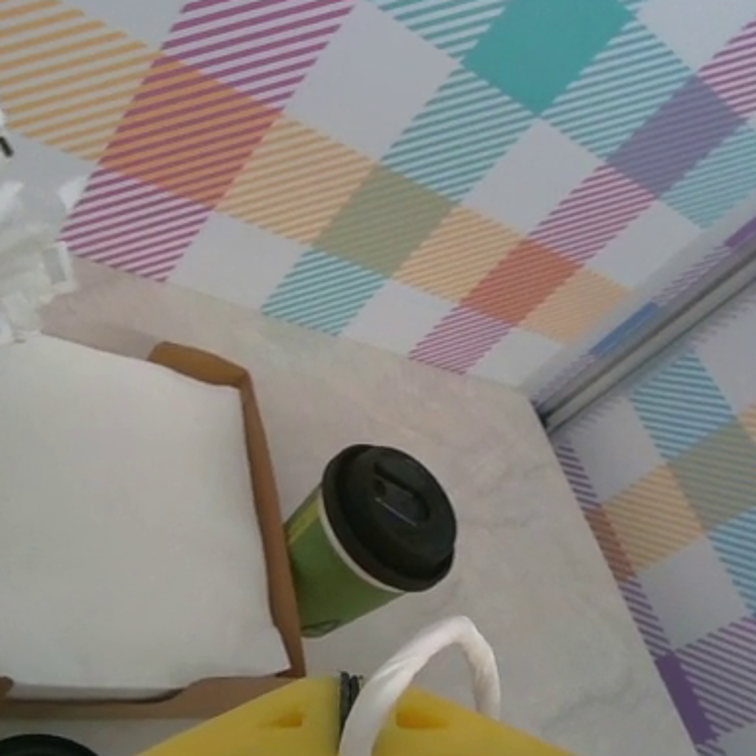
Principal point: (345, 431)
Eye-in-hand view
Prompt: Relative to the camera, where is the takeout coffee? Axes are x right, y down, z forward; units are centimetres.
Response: (0.9, 5.8, 39.5)

